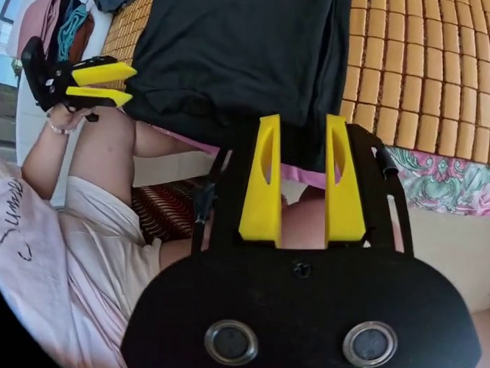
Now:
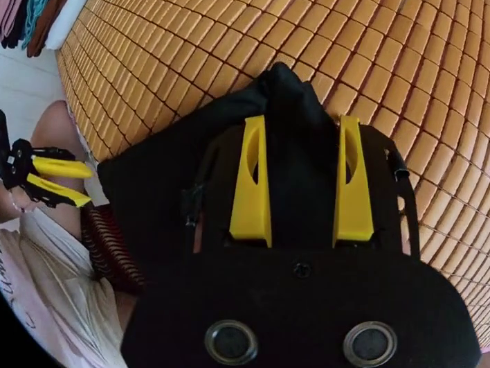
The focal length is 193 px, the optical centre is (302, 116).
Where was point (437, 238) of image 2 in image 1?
out of view
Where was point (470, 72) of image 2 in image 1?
out of view
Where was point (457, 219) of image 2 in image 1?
out of view
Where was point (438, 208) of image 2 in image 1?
out of view
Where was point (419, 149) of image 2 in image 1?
out of view
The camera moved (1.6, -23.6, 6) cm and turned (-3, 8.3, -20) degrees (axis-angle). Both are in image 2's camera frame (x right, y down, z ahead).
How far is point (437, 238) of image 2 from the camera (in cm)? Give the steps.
Same point in image 1: out of view, so can't triangulate
Estimated depth ≈ 15.0 cm
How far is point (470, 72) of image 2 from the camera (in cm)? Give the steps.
Same point in image 1: out of view, so can't triangulate
Estimated depth ≈ 17.1 cm
